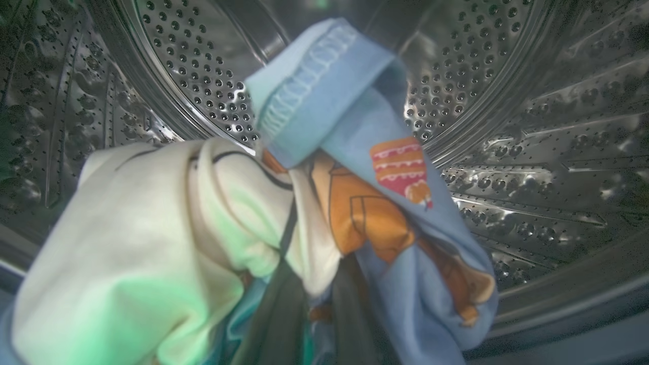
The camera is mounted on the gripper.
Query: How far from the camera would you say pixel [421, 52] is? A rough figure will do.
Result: Depth: 274mm.
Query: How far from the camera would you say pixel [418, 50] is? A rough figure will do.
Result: Depth: 274mm.
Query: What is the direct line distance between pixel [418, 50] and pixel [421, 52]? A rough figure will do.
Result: 5mm
